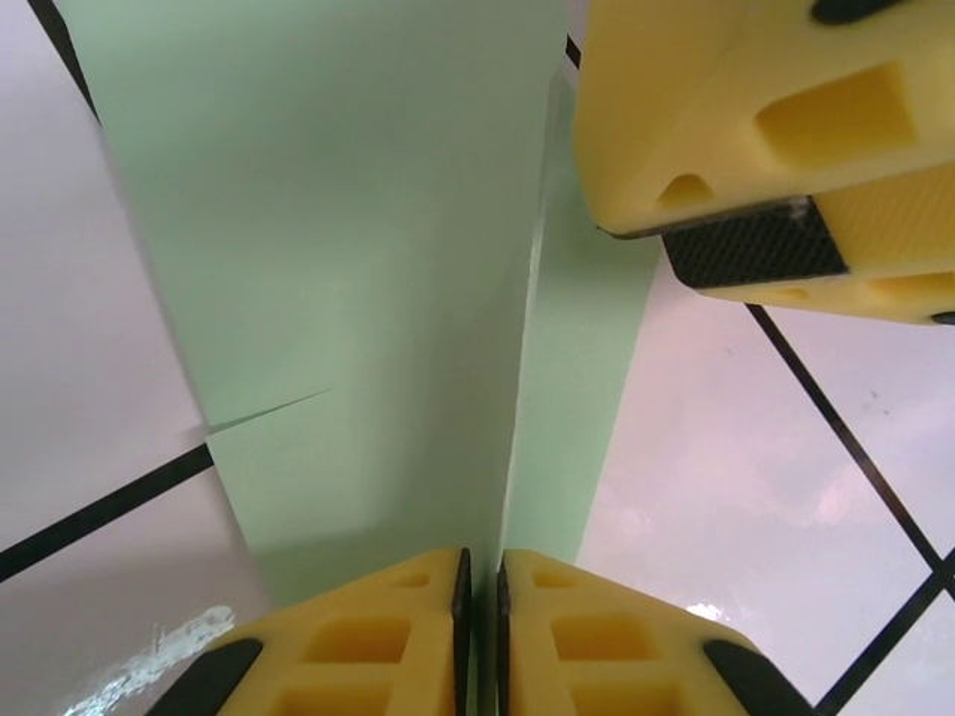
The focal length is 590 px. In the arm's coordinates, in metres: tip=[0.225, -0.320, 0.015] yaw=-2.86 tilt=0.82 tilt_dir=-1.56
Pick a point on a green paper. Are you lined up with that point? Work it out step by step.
Green paper: at (594, 276)
Going straight down, the gripper lands at: (477, 575)
Error right in the image ≈ 0.027 m
Error up in the image ≈ 0.060 m
Image right, in the arm's axes = (cos(yaw), sin(yaw)) = (cos(-2.86), sin(-2.86)) = (-0.961, -0.278)
Image up, in the arm's axes = (-sin(yaw), cos(yaw)) = (0.278, -0.961)
Move = error right × image right + error up × image up = 0.027 × (-0.961, -0.278) + 0.060 × (0.278, -0.961) = (-0.009, -0.065) m
Goal = tip + move = (0.225, -0.320) + (-0.009, -0.065) = (0.216, -0.385) m
Length of the move = √((-0.009)² + (-0.065)²) = 0.066 m
Lined up (within 0.02 m)? 0.066 ≥ 0.02, so no
